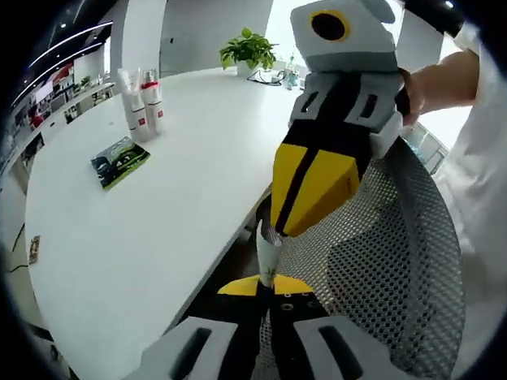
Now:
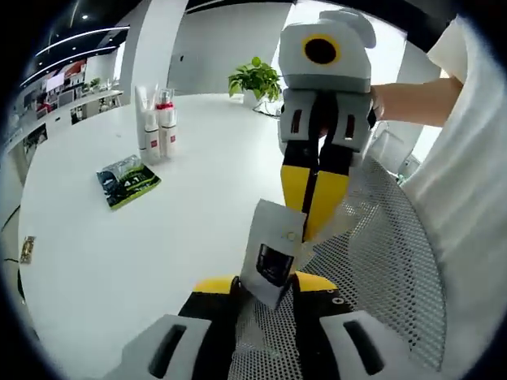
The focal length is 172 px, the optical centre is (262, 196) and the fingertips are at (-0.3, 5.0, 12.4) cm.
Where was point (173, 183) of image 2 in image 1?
[163, 155]
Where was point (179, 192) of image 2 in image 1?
[170, 163]
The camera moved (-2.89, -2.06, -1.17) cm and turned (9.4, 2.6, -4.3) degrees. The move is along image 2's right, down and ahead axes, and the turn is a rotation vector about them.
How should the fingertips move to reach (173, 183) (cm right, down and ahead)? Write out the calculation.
Match in image 1: (163, 155)
Lens distortion: too large to triangulate
Estimated depth ≈ 29.7 cm
Right of the camera ≈ -17.0 cm
Down from the camera ≈ -2.6 cm
Offset = (right, down, depth) − fingertips = (-17.0, -2.6, 29.7) − (-0.3, 5.0, 12.4) = (-16.7, -7.6, 17.3) cm
If I closed now, would that point be between the fingertips? no
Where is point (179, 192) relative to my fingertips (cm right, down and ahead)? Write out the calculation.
Match in image 1: (170, 163)
Lens distortion: too large to triangulate
Estimated depth ≈ 28.4 cm
Right of the camera ≈ -15.0 cm
Down from the camera ≈ -0.9 cm
Offset = (right, down, depth) − fingertips = (-15.0, -0.9, 28.4) − (-0.3, 5.0, 12.4) = (-14.7, -5.9, 16.0) cm
If I closed now, would that point be between the fingertips? no
